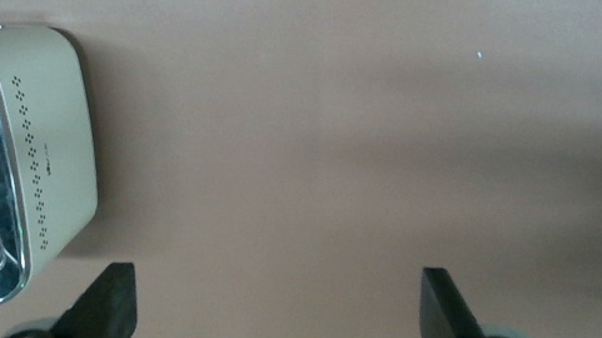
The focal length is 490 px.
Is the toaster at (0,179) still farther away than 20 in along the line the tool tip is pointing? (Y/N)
N
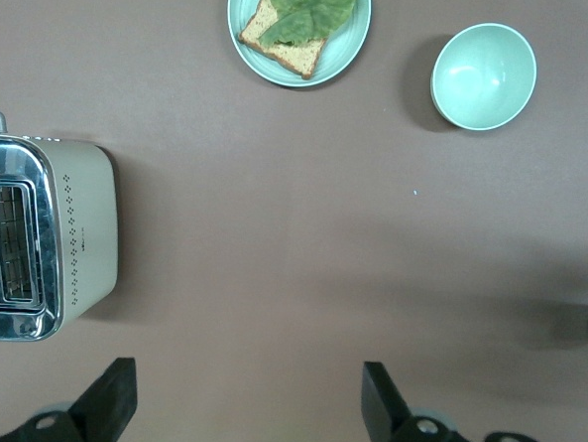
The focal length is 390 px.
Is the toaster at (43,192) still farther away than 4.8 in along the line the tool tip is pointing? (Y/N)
Y
